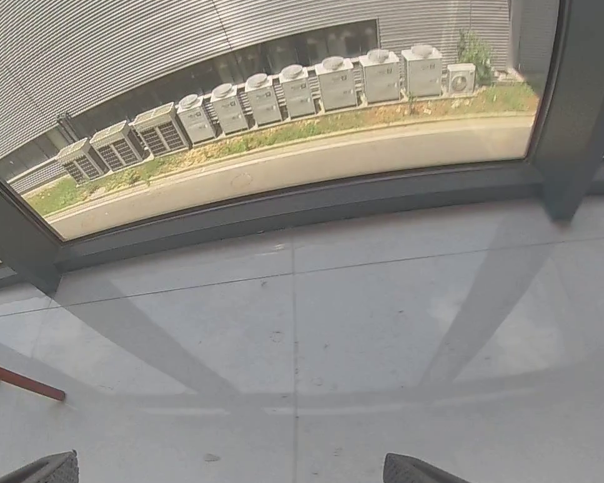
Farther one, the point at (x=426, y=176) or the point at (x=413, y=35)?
The point at (x=426, y=176)

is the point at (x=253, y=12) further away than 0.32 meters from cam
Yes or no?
Yes

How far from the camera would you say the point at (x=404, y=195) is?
0.751 meters

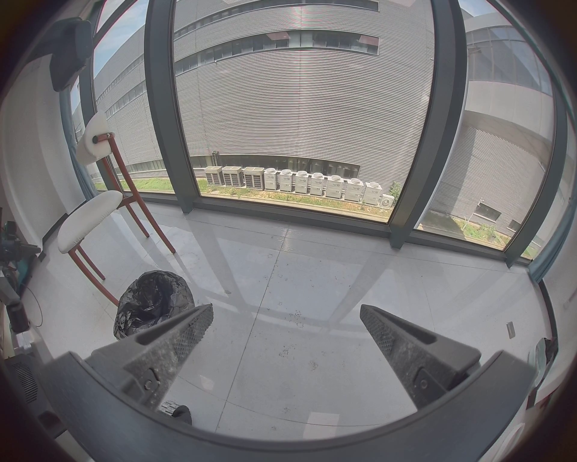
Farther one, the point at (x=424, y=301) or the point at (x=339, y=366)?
The point at (x=424, y=301)

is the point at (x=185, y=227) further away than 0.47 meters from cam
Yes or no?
Yes

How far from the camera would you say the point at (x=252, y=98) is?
0.658 meters

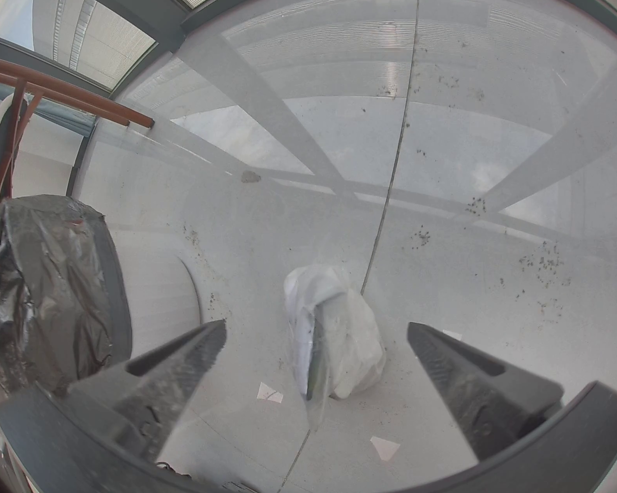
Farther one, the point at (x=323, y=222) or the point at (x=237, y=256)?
The point at (x=237, y=256)

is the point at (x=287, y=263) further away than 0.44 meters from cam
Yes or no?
No

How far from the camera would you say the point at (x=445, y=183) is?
0.136 meters

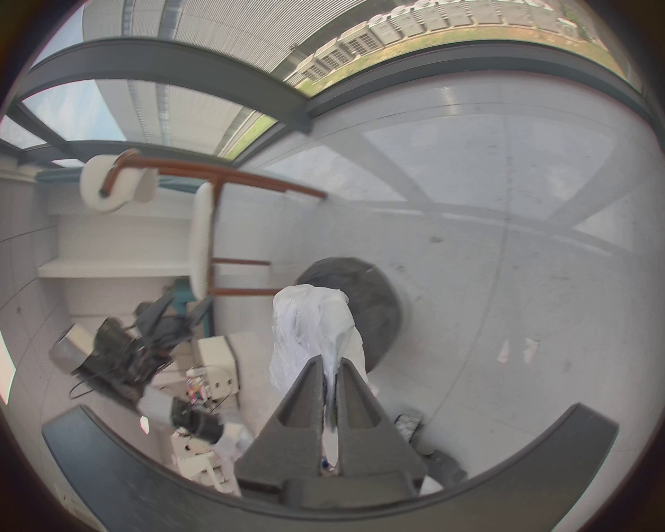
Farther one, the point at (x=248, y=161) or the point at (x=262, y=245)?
The point at (x=248, y=161)

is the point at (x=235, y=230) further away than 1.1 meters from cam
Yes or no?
Yes

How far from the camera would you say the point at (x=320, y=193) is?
0.665 meters

